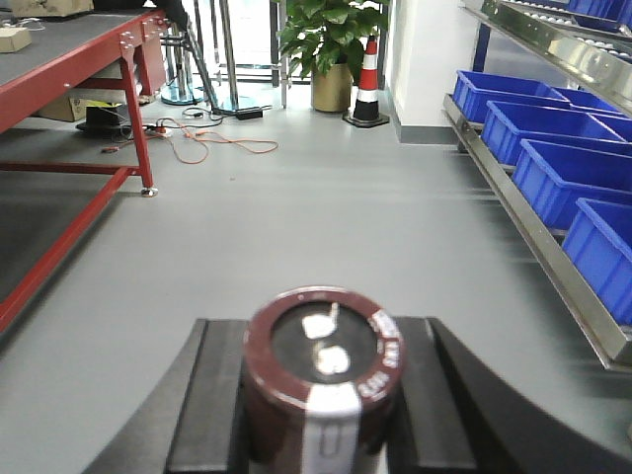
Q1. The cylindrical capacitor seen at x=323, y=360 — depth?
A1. approximately 9.1 cm

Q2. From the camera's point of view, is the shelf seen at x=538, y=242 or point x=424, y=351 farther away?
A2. the shelf seen at x=538, y=242

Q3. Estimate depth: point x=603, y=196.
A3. approximately 146.5 cm

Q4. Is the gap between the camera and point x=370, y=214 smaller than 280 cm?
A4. yes

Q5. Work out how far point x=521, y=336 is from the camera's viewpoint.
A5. approximately 165.1 cm

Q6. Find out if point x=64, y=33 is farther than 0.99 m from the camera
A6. yes

